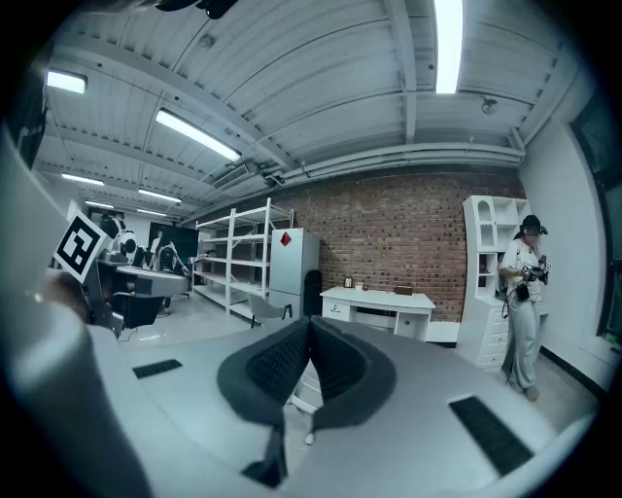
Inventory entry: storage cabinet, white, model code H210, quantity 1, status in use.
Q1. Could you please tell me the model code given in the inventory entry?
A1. The model code given is H210.

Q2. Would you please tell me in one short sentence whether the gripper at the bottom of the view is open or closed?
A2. The gripper's black fingers meet at their tips, so it looks closed.

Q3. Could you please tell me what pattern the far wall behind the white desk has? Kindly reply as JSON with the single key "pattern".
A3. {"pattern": "brick"}

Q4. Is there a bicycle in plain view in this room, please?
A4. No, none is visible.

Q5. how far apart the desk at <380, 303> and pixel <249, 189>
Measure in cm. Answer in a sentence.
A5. The real-world distance between the desk at <380, 303> and pixel <249, 189> is approximately 311 centimeters.

